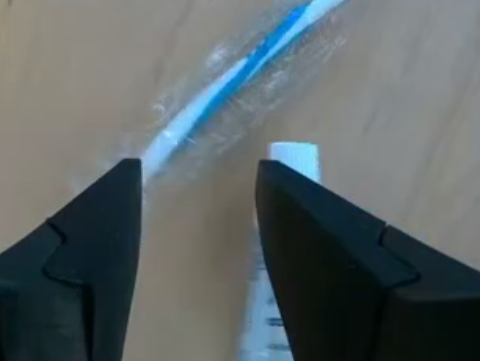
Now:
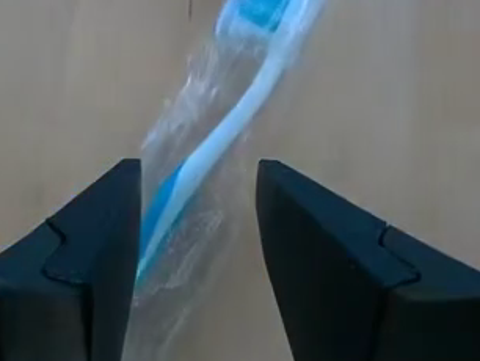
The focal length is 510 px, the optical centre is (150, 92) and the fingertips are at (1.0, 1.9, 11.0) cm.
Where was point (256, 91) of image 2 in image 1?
out of view
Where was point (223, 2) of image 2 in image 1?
out of view
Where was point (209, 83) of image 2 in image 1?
out of view
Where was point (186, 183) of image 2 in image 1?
[311, 15]
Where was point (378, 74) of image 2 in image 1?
out of view
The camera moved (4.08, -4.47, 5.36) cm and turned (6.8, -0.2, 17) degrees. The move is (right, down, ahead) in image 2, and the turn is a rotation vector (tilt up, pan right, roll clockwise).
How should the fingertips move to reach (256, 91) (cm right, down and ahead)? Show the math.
In image 1: out of view, so can't triangulate
Estimated depth ~ 13.2 cm
Right of the camera = (x - centre x) * depth / focal length = (256 - 150) * 13.2 / 510 = 2.7 cm
Down from the camera = (y - centre y) * depth / focal length = (91 - 92) * 13.2 / 510 = 0.0 cm
Offset = (right, down, depth) - fingertips = (2.7, 0.0, 13.2) - (1.0, 1.9, 11.0) = (1.7, -1.9, 2.2) cm
Is that point where the fingertips would close? no
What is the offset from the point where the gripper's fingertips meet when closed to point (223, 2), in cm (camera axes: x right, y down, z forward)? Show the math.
In image 1: out of view, so can't triangulate
Estimated depth ~ 13.9 cm
Right of the camera = (x - centre x) * depth / focal length = (223 - 150) * 13.9 / 510 = 2.0 cm
Down from the camera = (y - centre y) * depth / focal length = (2 - 92) * 13.9 / 510 = -2.5 cm
Offset = (right, down, depth) - fingertips = (2.0, -2.5, 13.9) - (1.0, 1.9, 11.0) = (1.0, -4.4, 2.9) cm
Is that point where the fingertips would close? no
